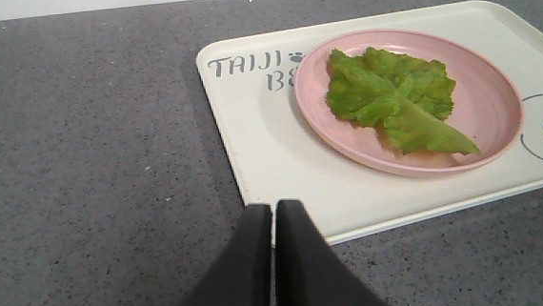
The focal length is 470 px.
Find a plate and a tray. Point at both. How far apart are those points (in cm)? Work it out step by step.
Plate: at (487, 114), depth: about 42.6 cm
Tray: at (279, 160), depth: about 38.9 cm
Difference in the image plane: about 19.2 cm
Depth difference = 42.6 - 38.9 = 3.7 cm
Straight-line distance = sqrt(difference in the image plane^2 + depth difference^2) = sqrt(19.2^2 + 3.7^2) = 19.6 cm
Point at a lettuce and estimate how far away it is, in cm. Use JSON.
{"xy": [396, 93], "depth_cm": 41.2}
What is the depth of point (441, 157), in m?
0.377
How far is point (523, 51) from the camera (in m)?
0.518
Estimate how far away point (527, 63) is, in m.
0.500
